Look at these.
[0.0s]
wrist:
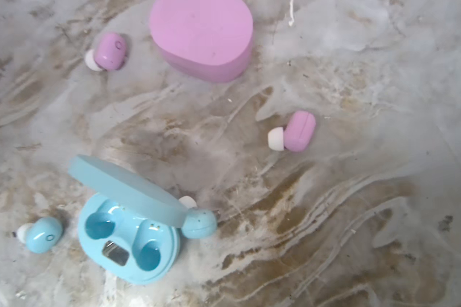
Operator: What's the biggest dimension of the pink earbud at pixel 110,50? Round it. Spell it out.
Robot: three centimetres
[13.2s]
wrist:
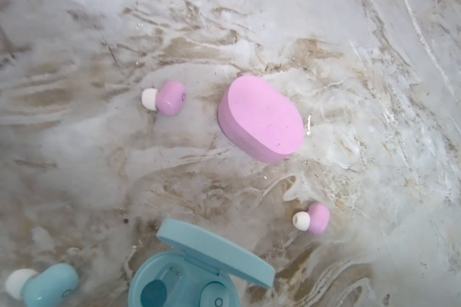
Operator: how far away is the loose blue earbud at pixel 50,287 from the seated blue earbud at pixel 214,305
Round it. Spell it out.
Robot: eight centimetres
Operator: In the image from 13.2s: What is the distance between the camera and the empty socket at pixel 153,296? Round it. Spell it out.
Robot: twelve centimetres
